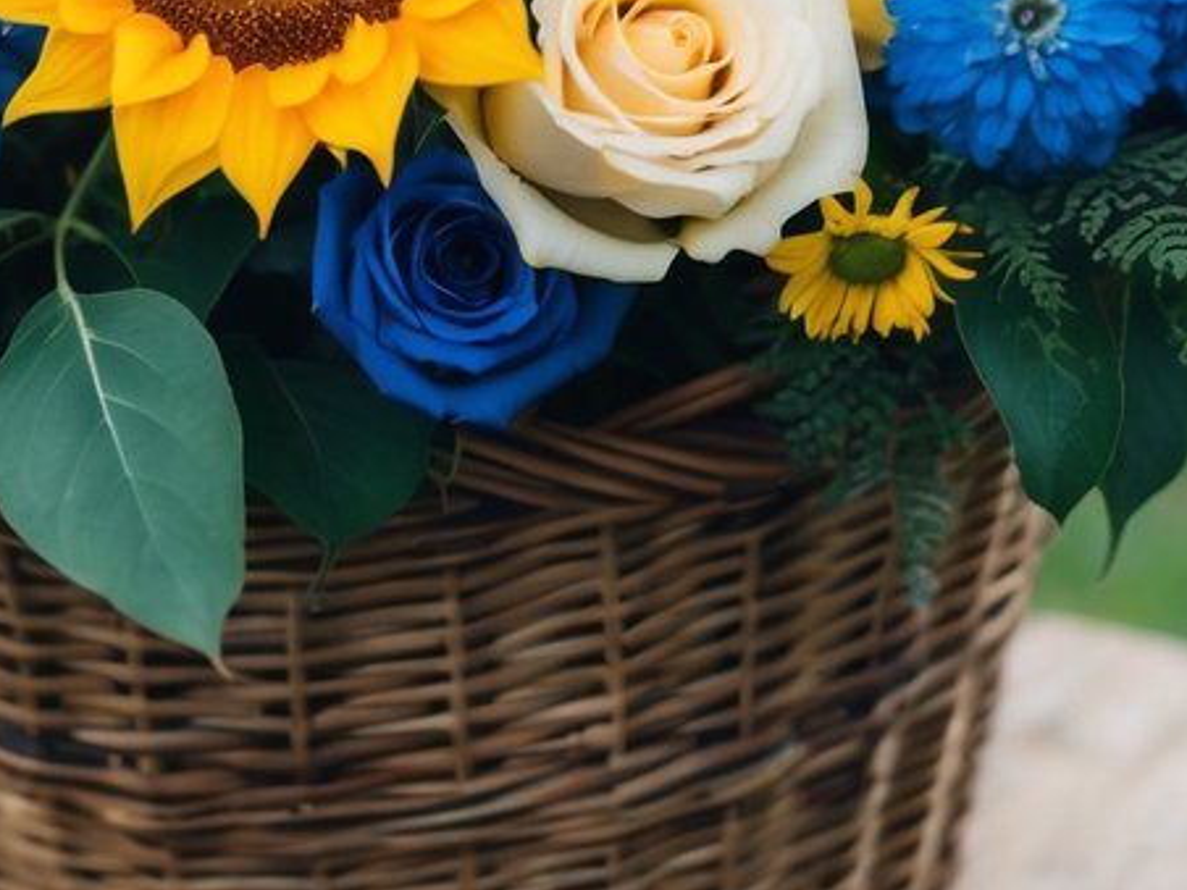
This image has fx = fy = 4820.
How far is the spot at <733, 534> from me, looking through this camera?
~110.4 centimetres.
How far is the green leaf near <122, 455> from me, looking through this camera?
~99.7 centimetres.
How far is the wicker basket from me, looking through this camera?
~111.4 centimetres.
